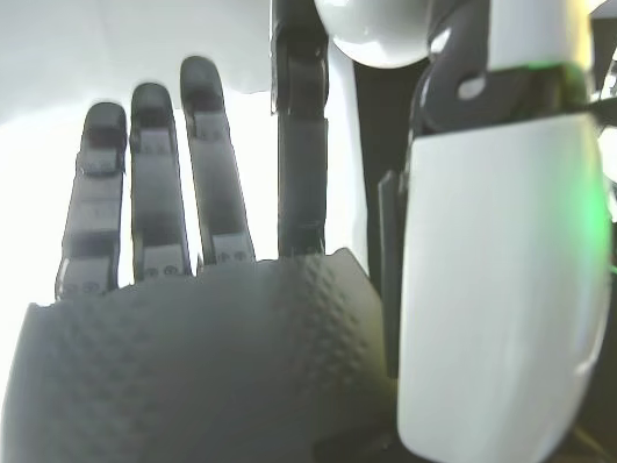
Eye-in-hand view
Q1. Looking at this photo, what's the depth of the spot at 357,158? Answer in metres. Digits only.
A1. 0.689

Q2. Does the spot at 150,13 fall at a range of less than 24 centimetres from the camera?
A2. No

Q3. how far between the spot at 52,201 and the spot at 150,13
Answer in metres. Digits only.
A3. 0.211

